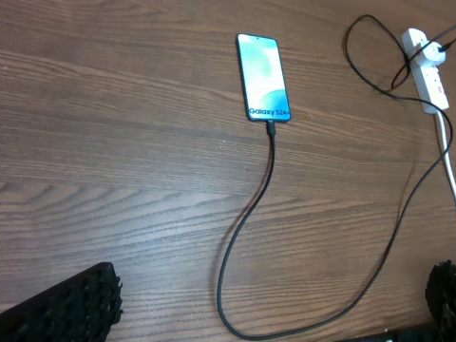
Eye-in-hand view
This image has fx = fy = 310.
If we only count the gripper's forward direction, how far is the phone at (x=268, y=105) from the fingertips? 42 centimetres
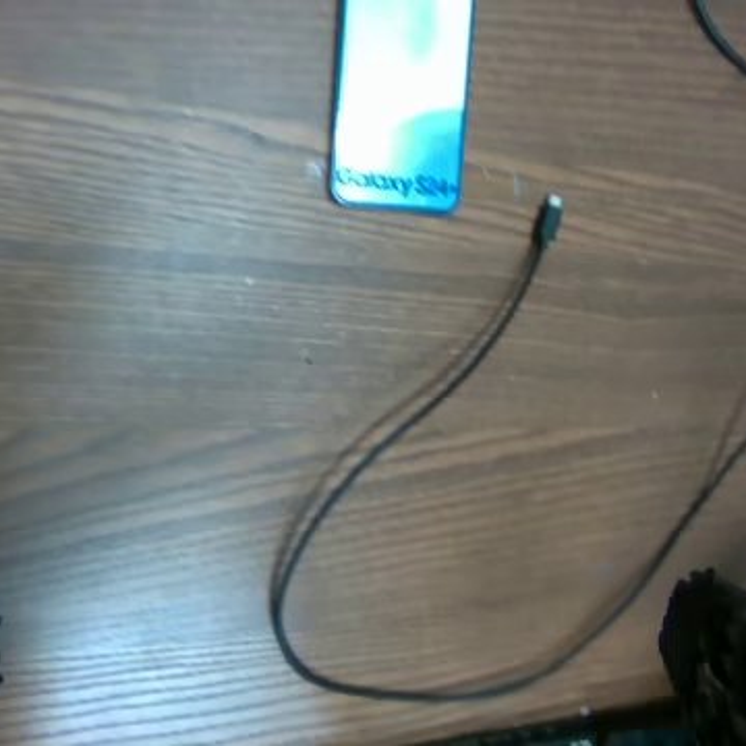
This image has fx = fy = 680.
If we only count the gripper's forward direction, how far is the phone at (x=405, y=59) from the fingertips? 32 centimetres
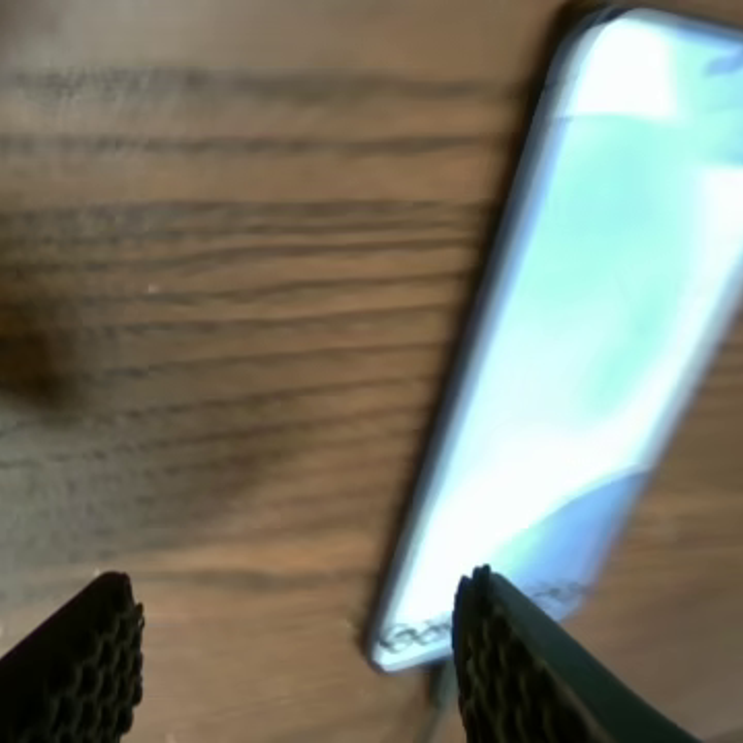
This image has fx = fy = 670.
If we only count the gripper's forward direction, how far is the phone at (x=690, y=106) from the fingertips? 6 centimetres
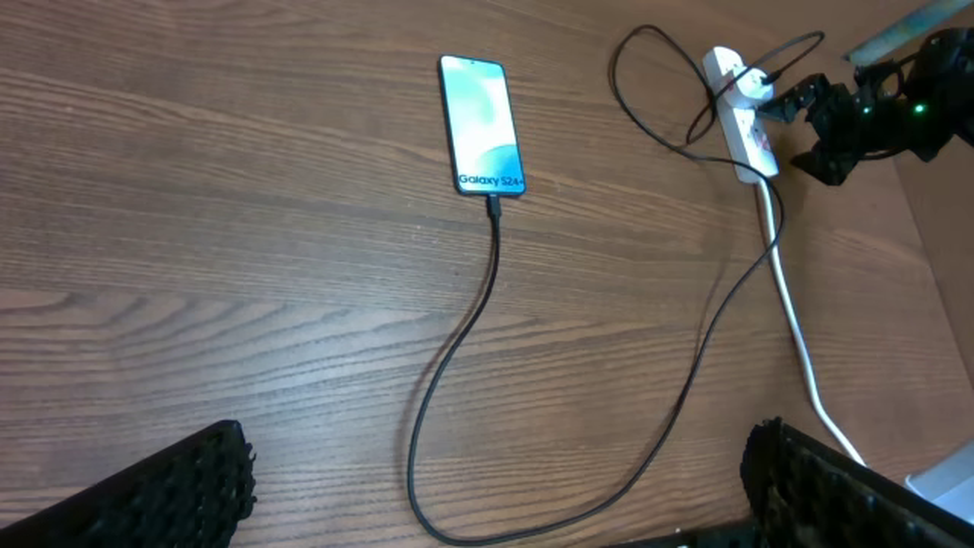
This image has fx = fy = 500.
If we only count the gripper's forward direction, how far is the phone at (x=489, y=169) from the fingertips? 42 centimetres
